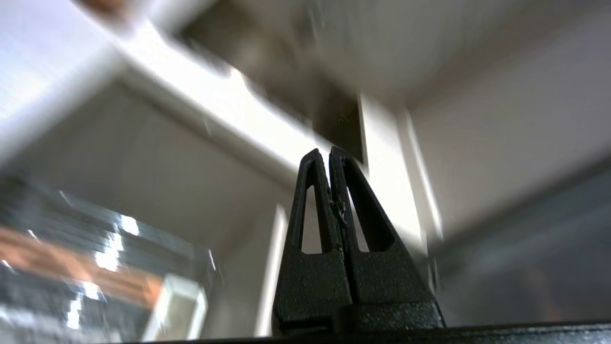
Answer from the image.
Which is the more faraway one, the spot at 381,165 or the spot at 159,188? The spot at 381,165
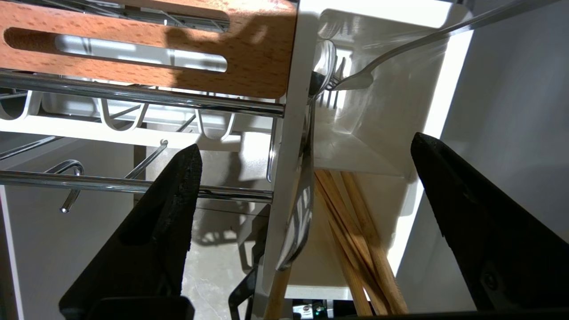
Which is the more faraway one, the spot at 322,285 or the spot at 31,42? The spot at 322,285
